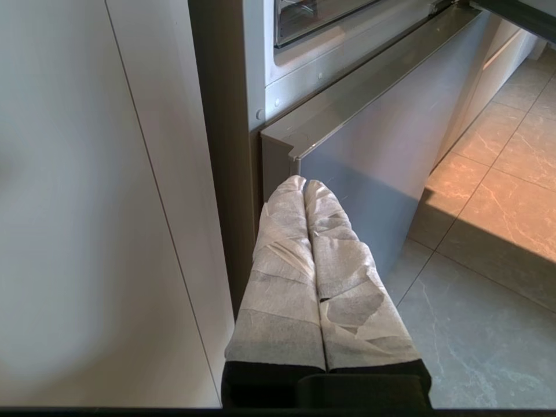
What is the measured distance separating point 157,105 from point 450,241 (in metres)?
1.313

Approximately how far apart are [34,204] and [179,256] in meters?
0.188

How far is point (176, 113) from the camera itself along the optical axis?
0.330 metres

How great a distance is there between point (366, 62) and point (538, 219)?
4.308 feet

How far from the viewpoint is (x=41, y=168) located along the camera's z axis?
0.255 metres

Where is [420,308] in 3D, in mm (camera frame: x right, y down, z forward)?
(441, 312, 1188)

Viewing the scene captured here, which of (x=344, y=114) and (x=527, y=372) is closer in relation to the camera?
(x=344, y=114)

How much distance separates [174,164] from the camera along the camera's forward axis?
0.357 m

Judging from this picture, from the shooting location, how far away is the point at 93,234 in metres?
0.317

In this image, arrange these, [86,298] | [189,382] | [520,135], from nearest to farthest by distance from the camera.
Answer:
[86,298] → [189,382] → [520,135]

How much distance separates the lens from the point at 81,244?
31.1 cm

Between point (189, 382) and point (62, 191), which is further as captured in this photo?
point (189, 382)

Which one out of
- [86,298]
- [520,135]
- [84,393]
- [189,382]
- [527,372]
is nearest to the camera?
[86,298]

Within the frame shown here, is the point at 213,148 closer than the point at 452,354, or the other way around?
the point at 213,148

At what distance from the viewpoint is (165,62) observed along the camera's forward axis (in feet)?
0.973

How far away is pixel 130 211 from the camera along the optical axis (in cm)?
33.8

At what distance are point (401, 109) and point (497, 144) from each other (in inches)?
60.83

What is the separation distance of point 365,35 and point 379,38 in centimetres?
4.2

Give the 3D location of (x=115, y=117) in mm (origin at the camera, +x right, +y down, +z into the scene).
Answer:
(-123, -68, 284)

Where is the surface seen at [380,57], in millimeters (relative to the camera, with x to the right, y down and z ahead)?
(141, -211, 534)

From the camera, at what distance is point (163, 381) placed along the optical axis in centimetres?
53.5

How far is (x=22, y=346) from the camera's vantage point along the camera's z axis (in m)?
0.309

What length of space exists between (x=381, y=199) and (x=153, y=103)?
48.3 centimetres
